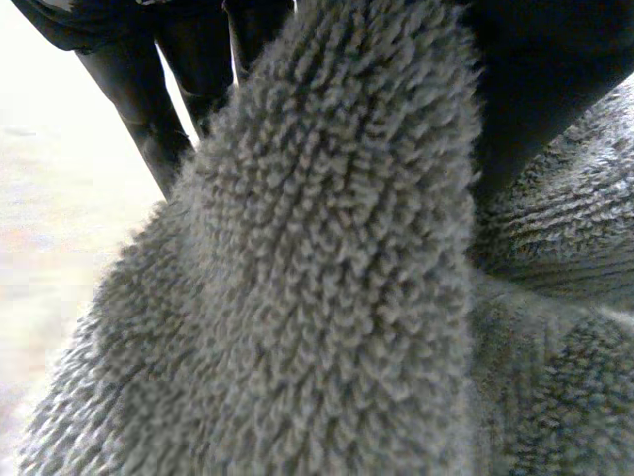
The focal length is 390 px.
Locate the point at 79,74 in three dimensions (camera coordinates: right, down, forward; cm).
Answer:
(-39.4, -27.1, 64.7)

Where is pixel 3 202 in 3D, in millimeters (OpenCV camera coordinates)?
(-467, -53, 580)

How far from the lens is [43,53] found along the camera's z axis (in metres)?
0.64

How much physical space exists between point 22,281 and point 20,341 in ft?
0.28

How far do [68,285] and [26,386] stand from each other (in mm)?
144

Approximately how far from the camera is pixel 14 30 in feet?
2.10

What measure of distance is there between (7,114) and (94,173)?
0.523 feet

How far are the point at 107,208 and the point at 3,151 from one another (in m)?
0.17

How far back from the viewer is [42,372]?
54.3cm

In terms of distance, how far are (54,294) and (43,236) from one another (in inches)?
3.53

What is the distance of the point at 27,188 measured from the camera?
59.2cm

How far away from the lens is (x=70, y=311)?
56.8 centimetres

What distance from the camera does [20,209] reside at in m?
0.58

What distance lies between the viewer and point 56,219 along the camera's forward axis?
1.938 ft

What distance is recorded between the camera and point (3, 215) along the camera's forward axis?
576 mm

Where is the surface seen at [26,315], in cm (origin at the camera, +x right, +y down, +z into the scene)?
(-41.4, 11.1, 55.4)

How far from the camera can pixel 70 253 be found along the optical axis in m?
0.58

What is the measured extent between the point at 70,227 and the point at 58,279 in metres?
0.08
